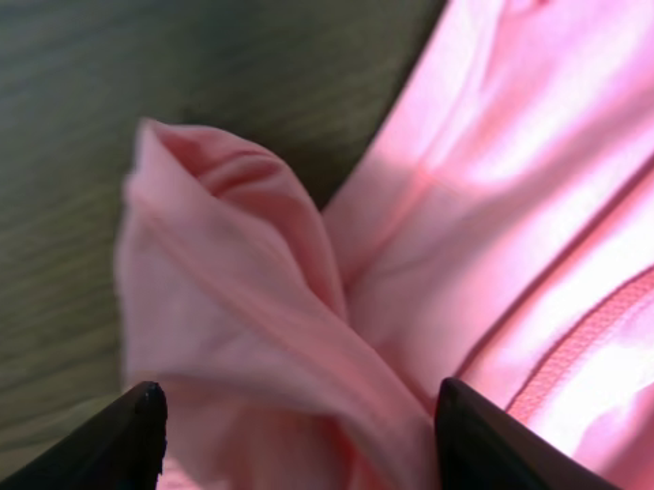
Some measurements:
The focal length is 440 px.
The lateral move that lines the hand up with the pink cloth @ (503, 264) is 6.2 centimeters to the right.
The axial distance from the jaws to the pink cloth @ (503, 264) is 4.1 centimeters.
From the hand camera's perspective, the pink cloth @ (503, 264) is offset from the gripper centerline by 1.2 centimeters up.
